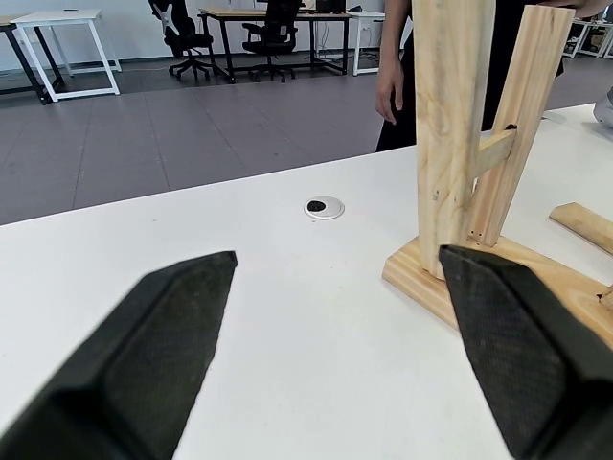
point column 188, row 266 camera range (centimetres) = 7.3
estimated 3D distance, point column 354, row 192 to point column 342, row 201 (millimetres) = 37
